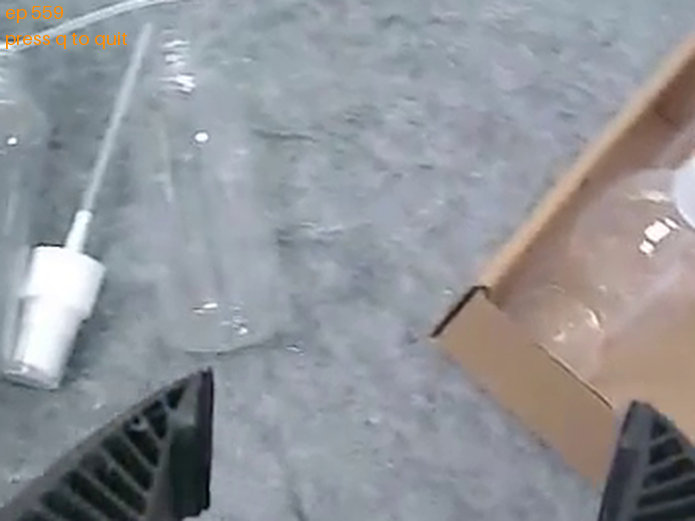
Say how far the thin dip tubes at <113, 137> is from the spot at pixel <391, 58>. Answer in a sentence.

The vector from the thin dip tubes at <113, 137> to the spot at pixel <391, 58> has a length of 12.0 centimetres.

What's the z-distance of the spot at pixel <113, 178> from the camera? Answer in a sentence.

In this image, the depth of the spot at pixel <113, 178> is roughly 31.6 centimetres.

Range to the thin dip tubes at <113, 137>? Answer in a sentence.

Measured from the camera, the thin dip tubes at <113, 137> are 32.1 centimetres away.

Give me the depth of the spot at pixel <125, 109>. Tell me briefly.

The depth of the spot at pixel <125, 109> is 32.8 centimetres.

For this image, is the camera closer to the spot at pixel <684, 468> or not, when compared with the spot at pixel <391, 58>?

Yes.

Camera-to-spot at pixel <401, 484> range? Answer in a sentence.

From the viewpoint of this photo, the spot at pixel <401, 484> is 29.4 centimetres away.

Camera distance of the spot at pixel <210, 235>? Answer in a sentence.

From the lens, the spot at pixel <210, 235> is about 31.5 centimetres away.

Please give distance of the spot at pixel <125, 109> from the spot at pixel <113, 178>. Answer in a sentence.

Between the spot at pixel <125, 109> and the spot at pixel <113, 178>, the distance is 2.9 centimetres.

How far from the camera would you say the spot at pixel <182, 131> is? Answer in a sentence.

The depth at the spot at pixel <182, 131> is 33.0 centimetres.

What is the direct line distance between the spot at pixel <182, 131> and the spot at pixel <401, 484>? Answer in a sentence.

Taking depth into account, the spot at pixel <182, 131> and the spot at pixel <401, 484> are 15.0 centimetres apart.

